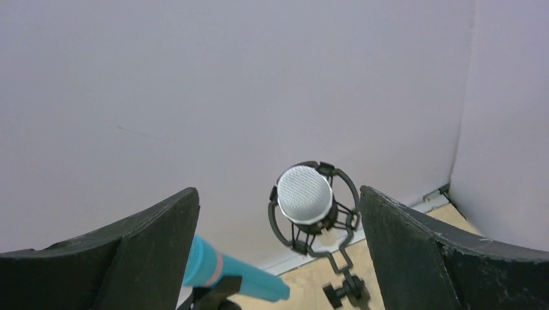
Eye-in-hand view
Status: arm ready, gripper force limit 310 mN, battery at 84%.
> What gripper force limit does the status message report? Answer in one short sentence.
The gripper force limit is 310 mN.
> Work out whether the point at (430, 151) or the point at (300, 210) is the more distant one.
I think the point at (430, 151).
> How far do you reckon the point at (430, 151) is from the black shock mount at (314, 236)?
The distance is about 0.346 meters.
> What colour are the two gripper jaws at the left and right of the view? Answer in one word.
Black
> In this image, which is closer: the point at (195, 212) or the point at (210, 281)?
Closer: the point at (195, 212)
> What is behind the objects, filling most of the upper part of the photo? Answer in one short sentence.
A plain, pale wall is behind the objects.
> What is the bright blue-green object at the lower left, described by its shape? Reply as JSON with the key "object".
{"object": "cylinder"}
